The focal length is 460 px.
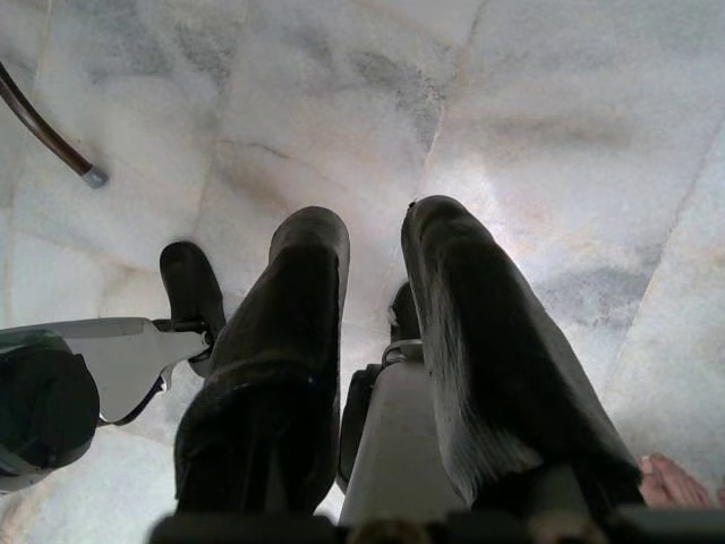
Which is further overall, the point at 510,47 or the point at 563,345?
the point at 510,47

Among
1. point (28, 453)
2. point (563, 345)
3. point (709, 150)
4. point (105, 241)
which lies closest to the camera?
point (563, 345)

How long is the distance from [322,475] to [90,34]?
2.437 feet

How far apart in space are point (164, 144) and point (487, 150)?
1.435ft

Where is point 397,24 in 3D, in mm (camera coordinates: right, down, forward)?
(47, -313, 586)

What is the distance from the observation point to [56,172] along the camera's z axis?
650 mm

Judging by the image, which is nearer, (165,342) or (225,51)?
(165,342)

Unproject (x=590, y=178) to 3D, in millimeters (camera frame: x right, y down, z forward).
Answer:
(297, -114, 586)

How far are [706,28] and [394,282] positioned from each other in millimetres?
492

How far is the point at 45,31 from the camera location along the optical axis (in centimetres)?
63.0

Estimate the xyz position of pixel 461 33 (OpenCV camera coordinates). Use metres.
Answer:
(0.129, -0.298, 0.580)

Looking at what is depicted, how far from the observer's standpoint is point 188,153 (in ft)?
2.065

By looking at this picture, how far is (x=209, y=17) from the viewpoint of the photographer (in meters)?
0.609

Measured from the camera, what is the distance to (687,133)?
0.570m

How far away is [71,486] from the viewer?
2.336ft

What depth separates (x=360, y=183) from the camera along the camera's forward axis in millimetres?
611

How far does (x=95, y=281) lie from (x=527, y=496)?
722 mm

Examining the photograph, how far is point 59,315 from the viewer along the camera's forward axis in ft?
2.218

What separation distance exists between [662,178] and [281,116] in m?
0.500

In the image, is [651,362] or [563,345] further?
[651,362]

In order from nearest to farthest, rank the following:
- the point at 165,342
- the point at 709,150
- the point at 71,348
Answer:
the point at 71,348 < the point at 165,342 < the point at 709,150

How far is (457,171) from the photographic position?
1.963 feet

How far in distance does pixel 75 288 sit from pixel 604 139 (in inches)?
29.90
